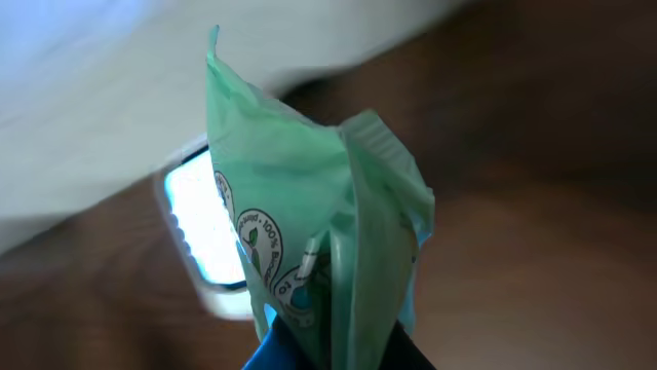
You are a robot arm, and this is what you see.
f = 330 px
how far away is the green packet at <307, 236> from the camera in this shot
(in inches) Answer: ~3.0 inches
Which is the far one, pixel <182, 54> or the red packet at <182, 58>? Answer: Not in frame
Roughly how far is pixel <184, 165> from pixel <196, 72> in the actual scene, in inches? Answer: ~3.0 inches
